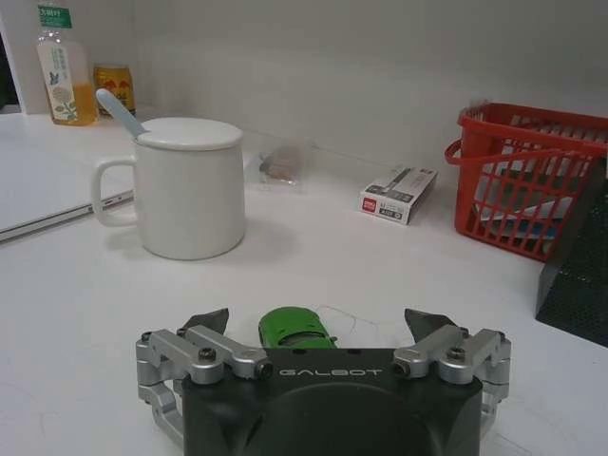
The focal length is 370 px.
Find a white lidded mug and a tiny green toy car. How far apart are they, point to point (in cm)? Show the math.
White lidded mug: pixel (189, 185), depth ≈ 27.2 cm
Tiny green toy car: pixel (295, 328), depth ≈ 21.4 cm
Gap across the image ≈ 11.9 cm
Depth gap = 27.2 - 21.4 = 5.8 cm
Distance = √(gap across the image² + depth gap²) = √(11.9² + 5.8²) = 13.2 cm
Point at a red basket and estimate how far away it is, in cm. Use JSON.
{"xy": [532, 181], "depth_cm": 31.5}
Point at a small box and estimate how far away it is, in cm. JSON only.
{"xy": [398, 194], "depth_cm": 41.1}
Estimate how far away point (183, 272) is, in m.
0.286
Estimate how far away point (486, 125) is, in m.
0.315
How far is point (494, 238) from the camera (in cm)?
36.3
